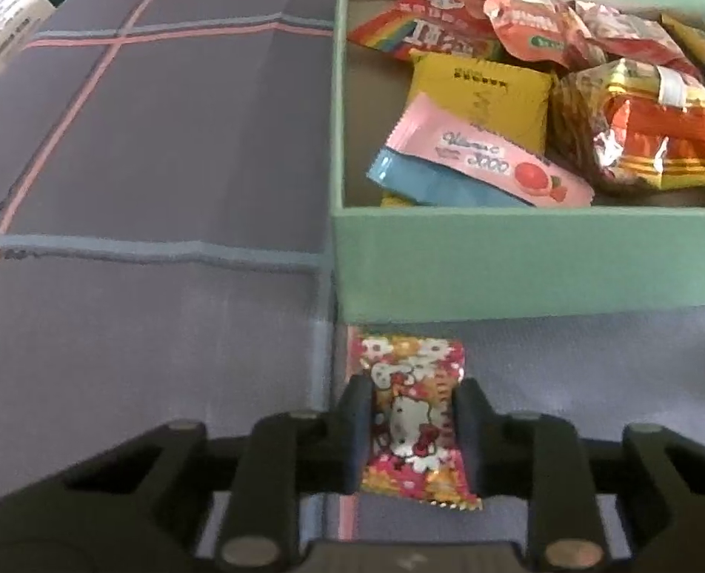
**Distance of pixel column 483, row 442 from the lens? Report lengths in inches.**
3.8 in

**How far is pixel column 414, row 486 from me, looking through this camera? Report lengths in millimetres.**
138 mm

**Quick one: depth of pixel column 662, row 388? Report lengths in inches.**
6.7 in

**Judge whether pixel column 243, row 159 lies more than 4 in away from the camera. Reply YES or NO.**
YES

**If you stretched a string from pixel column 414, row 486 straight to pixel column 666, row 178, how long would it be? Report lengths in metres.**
0.140 m

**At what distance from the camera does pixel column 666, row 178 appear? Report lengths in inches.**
6.9 in

